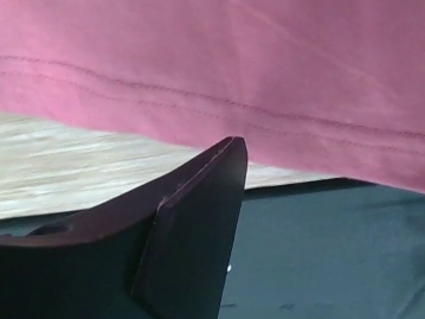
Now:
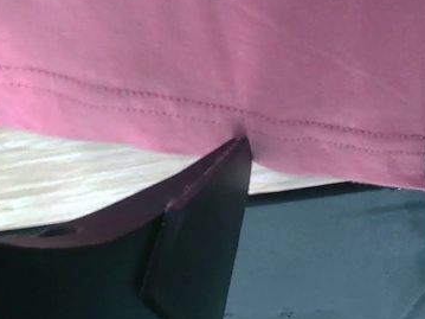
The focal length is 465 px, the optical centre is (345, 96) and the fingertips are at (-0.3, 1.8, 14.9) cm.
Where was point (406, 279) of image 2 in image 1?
[402, 275]
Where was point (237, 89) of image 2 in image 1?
[241, 85]
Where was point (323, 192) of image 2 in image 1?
[321, 187]
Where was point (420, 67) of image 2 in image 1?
[411, 66]
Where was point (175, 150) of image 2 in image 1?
[184, 142]
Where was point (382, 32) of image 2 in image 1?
[378, 34]
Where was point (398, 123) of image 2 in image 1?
[391, 120]
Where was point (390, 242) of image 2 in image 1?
[386, 238]
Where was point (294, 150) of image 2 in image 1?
[294, 144]
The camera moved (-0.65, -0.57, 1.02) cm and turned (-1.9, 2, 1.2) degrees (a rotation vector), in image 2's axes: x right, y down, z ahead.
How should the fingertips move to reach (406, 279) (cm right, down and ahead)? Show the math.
Match in image 1: (402, 275)
Lens distortion: small
Without the rotation = (402, 275) rotated by (1.9, -2, -1.2) degrees = (389, 256)
Shift in y = 256 - 279 = -23 px
Pixels from centre = 256 - 96 = 160 px
Depth = (focal length * move down - pixels from centre * move ahead) / shift = (465 * (-0.57) - 160 * 1.02) / (-23) = (-265.05 - 163.2) / (-23) = -428.25 / (-23) = 18.6 cm
Right of the camera = (x - centre x) * depth / focal length = (406 - 345) * 18.6 / 465 = 2.4 cm
Down from the camera = (y - centre y) * depth / focal length = (279 - 96) * 18.6 / 465 = 7.3 cm
Offset = (right, down, depth) - fingertips = (2.4, 7.3, 18.6) - (-0.3, 1.8, 14.9) = (2.7, 5.5, 3.7) cm
If I closed now, would that point be between the fingertips? no
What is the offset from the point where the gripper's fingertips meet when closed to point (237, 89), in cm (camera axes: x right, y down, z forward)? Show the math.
Match in image 1: (241, 85)
Lens distortion: small
Without the rotation = (241, 85) rotated by (1.9, -2, -1.2) degrees = (223, 72)
Shift in y = 72 - 89 = -17 px
Pixels from centre = 72 - 96 = -24 px
Depth = (focal length * move down - pixels from centre * move ahead) / shift = (465 * (-0.57) - (-24) * 1.02) / (-17) = (-265.05 - (-24.48)) / (-17) = -240.57 / (-17) = 14.2 cm
Right of the camera = (x - centre x) * depth / focal length = (237 - 345) * 14.2 / 465 = -3.3 cm
Down from the camera = (y - centre y) * depth / focal length = (89 - 96) * 14.2 / 465 = -0.2 cm
Offset = (right, down, depth) - fingertips = (-3.3, -0.2, 14.2) - (-0.3, 1.8, 14.9) = (-3.0, -2.0, -0.7) cm
If I closed now, would that point be between the fingertips? no
